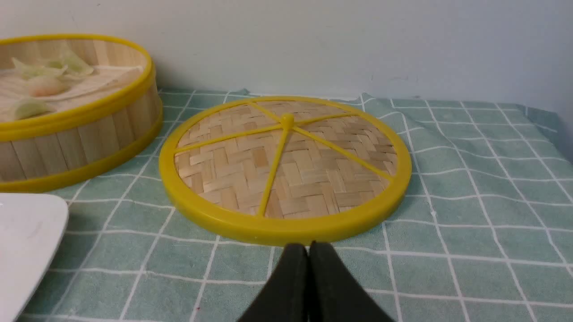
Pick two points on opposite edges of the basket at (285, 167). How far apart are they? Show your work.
True size ≈ 22.2 cm
Opposite edges: (160, 171), (411, 171)
Apparent size = 411 − 160 = 251 px
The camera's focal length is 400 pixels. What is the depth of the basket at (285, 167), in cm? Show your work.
Depth = focal length × true size / apparent size = 400 × 22.2 / 251 = 35.4 cm
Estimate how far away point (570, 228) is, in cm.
33.1
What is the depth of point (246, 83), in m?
0.552
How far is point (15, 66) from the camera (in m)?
0.483
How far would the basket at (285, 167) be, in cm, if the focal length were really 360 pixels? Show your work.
Depth = focal length × true size / apparent size = 360 × 22.2 / 251 = 31.8 cm
